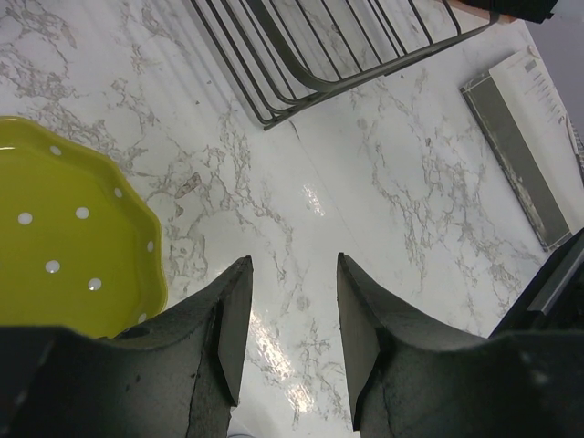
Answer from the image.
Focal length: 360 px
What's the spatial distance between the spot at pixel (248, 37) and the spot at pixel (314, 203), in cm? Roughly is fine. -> Just about 16 centimeters.
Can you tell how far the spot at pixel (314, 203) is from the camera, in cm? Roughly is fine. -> Somewhere near 33 centimeters.
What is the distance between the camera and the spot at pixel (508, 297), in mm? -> 438 millimeters from the camera.
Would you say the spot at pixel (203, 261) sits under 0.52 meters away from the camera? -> yes
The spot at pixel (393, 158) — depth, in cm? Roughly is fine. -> Roughly 39 centimeters from the viewpoint.
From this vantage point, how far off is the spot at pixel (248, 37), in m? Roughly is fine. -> Roughly 0.33 meters from the viewpoint.
